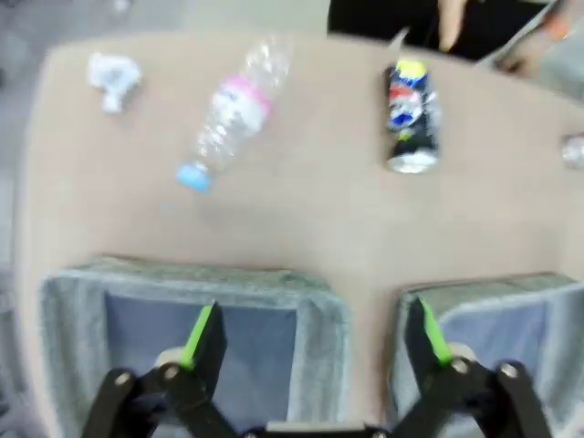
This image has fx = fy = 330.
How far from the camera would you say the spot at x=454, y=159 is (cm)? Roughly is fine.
The estimated depth of the spot at x=454, y=159 from the camera is 35 cm.

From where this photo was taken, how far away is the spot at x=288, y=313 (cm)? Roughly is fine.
The depth of the spot at x=288, y=313 is 32 cm.

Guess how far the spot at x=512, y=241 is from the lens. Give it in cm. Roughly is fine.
The z-distance from the camera to the spot at x=512, y=241 is 36 cm.

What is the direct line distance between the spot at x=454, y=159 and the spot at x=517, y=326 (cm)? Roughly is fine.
In the real scene, the spot at x=454, y=159 and the spot at x=517, y=326 are separated by 23 cm, point to point.

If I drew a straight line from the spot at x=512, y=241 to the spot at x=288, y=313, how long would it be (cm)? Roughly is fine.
Measured in 3D, the distance from the spot at x=512, y=241 to the spot at x=288, y=313 is 29 cm.

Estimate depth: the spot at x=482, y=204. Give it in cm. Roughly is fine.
Along the camera's viewing axis, the spot at x=482, y=204 is 36 cm out.

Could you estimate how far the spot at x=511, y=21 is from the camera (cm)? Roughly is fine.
In this image, the depth of the spot at x=511, y=21 is roughly 38 cm.

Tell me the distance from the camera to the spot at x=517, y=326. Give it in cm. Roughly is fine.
The spot at x=517, y=326 sits 35 cm from the camera.

